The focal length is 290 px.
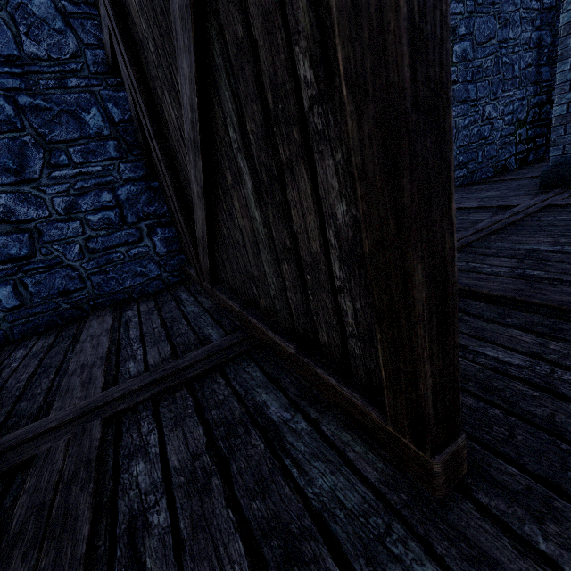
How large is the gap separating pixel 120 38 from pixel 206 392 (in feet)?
10.2

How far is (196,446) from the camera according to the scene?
4.75 ft

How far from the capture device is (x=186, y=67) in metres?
1.47

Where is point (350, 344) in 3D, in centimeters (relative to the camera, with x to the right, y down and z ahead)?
(27, 24, 117)

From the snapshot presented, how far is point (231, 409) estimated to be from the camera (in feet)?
5.38

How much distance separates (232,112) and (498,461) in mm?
1827

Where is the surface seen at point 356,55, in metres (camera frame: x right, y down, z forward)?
(0.14, -0.47, 0.58)

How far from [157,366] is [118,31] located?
115 inches

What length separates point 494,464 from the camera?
1054 mm

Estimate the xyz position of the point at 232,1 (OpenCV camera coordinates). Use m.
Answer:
(-0.19, -1.03, 1.04)

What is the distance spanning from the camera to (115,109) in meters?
3.87

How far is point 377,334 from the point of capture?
2.77ft

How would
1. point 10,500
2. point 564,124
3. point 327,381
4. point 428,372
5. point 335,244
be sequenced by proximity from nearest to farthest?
1. point 428,372
2. point 335,244
3. point 327,381
4. point 10,500
5. point 564,124

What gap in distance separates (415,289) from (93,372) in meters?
2.62

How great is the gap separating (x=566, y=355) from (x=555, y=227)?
8.52 ft

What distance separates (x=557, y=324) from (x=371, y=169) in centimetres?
183

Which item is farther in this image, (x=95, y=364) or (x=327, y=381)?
(x=95, y=364)

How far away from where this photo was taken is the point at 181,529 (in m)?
1.09

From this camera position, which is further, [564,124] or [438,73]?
[564,124]

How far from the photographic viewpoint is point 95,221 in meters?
4.00

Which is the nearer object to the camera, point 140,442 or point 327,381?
point 327,381

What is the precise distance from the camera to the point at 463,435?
2.88 ft

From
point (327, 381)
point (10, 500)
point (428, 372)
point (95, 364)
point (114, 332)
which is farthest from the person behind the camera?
point (114, 332)
